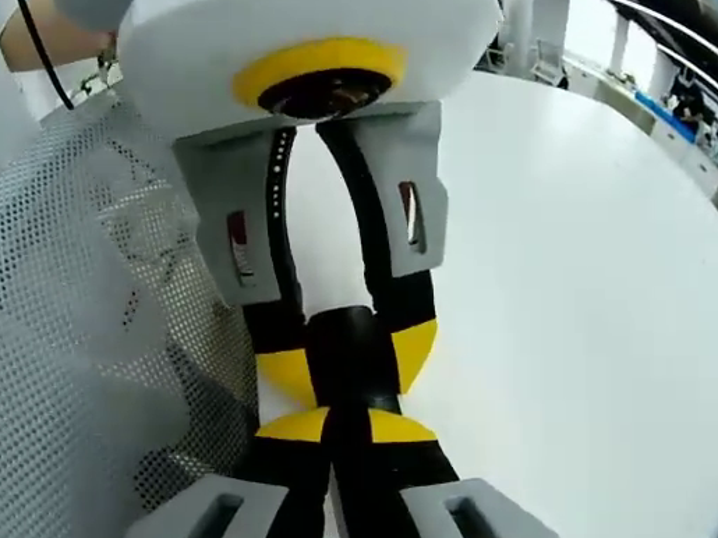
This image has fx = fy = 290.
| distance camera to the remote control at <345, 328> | 15.3 centimeters. |
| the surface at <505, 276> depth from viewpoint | 19.3 centimeters. |
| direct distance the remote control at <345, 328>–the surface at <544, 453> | 13.9 centimeters. |
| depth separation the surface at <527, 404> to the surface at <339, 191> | 11.2 centimeters. |
